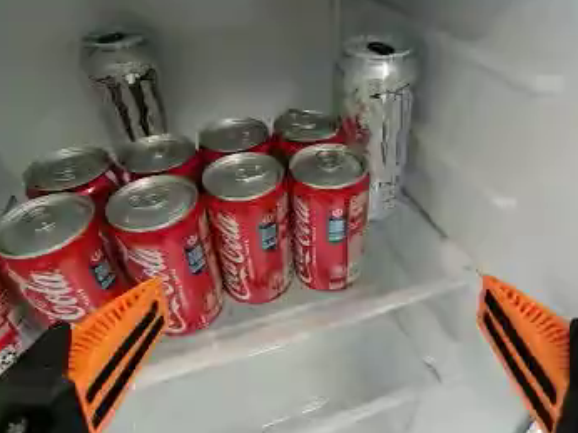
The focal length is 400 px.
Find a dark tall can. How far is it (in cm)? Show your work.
Position in the image: (124, 89)
Edge pixels: (100, 92), (155, 73)
Apparent size = √((155 − 100)² + (92 − 73)²) = 58 px
Physical size ≈ 4.8 cm
Depth = focal length × physical size ÷ apparent size = 400 × 4.8 ÷ 58 = 33.1 cm
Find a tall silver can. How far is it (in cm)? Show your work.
Position in the image: (378, 117)
Edge pixels: (379, 39), (379, 218)
Apparent size = 218 − 39 = 179 px
Physical size ≈ 15.4 cm
Depth = focal length × physical size ÷ apparent size = 400 × 15.4 ÷ 179 = 34.4 cm
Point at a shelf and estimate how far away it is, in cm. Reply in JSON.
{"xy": [269, 331], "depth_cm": 27.9}
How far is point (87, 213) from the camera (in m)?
0.232
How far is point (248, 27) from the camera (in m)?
0.429
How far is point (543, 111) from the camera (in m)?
0.234
